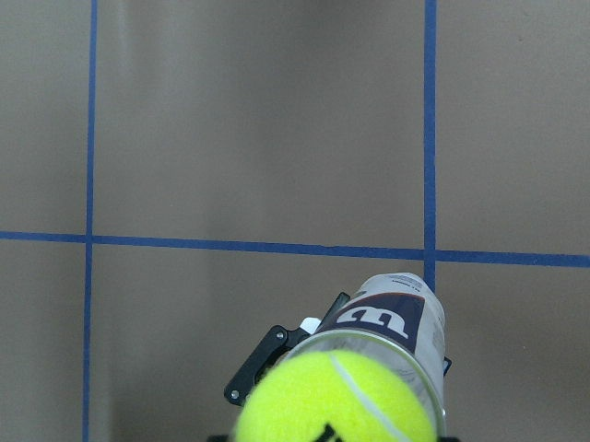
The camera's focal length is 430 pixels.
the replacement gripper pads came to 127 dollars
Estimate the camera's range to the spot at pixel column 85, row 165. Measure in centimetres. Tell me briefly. Depth: 52.8 centimetres.
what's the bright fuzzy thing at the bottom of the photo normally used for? playing tennis
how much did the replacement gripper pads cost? 127 dollars
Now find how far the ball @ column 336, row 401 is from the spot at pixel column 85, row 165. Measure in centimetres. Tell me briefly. Estimated: 50.4 centimetres.
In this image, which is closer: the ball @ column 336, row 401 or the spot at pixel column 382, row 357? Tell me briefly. The ball @ column 336, row 401, by the look of it.
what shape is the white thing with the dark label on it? it's roughly a cylinder, like a small tub or bottle.
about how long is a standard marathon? about 42 kilometres
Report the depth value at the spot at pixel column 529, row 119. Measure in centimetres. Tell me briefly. 35.9 centimetres or so.
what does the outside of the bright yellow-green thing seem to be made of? fuzzy felt
